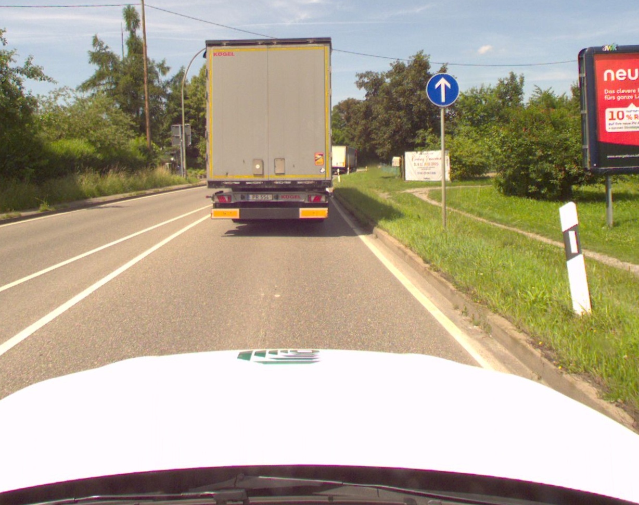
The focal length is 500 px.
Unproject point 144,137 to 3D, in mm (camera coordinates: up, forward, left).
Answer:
(7621, 32446, 11928)

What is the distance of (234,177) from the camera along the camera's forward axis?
32.9ft

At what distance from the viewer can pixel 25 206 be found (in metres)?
15.5

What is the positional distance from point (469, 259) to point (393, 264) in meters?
1.24

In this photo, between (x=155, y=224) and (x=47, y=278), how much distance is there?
5767 millimetres

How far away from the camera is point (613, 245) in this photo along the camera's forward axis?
10.3 m

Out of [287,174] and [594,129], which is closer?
[287,174]

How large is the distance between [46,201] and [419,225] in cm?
1333

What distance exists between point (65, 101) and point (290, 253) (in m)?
22.3

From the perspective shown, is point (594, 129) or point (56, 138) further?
point (56, 138)

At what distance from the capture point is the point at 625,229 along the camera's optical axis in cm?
1171

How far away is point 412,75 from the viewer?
32.4 m

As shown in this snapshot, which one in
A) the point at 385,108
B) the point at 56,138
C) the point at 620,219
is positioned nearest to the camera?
the point at 620,219

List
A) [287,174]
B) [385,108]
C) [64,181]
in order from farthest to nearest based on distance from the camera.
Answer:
[385,108] > [64,181] > [287,174]

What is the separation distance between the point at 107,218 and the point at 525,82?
1588 inches

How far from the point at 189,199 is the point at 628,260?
1576 centimetres

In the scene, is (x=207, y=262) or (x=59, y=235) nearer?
(x=207, y=262)

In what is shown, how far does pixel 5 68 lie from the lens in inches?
566

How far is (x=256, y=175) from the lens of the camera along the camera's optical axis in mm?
9975

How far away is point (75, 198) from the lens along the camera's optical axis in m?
18.6

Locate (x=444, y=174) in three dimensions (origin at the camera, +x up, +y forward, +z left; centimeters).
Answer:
(456, 2968, -704)

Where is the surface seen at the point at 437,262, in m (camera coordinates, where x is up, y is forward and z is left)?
(-0.08, 6.73, -1.45)

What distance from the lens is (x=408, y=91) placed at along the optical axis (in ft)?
108
